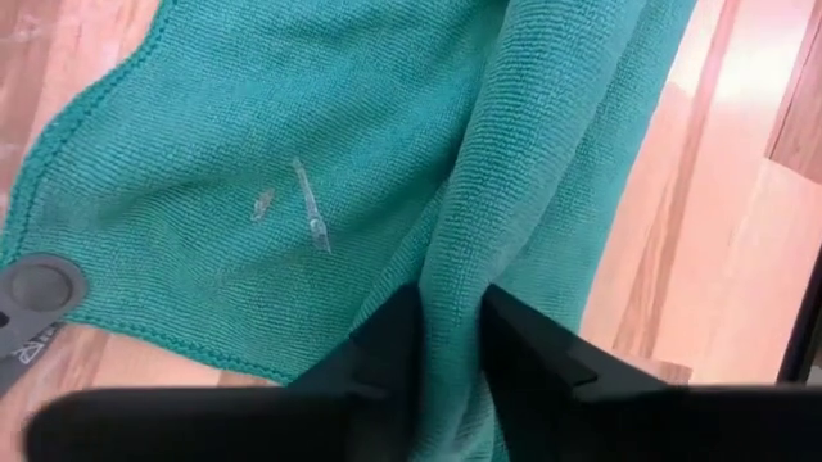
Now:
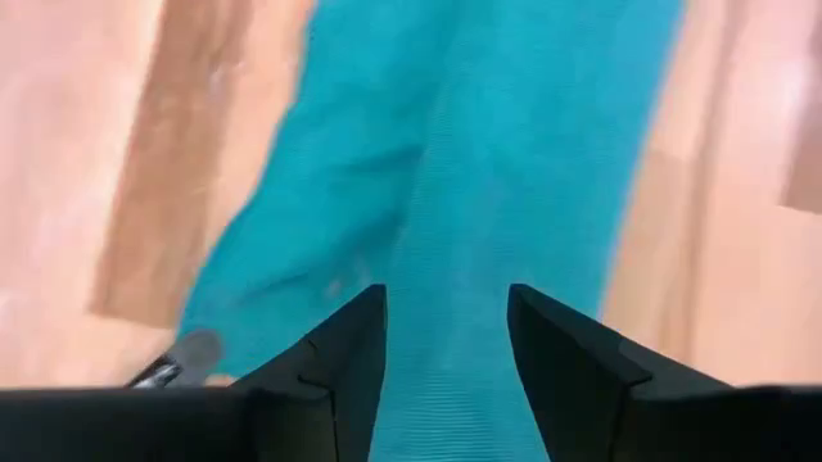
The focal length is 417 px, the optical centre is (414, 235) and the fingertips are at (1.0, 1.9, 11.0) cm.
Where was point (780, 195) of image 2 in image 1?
[767, 147]
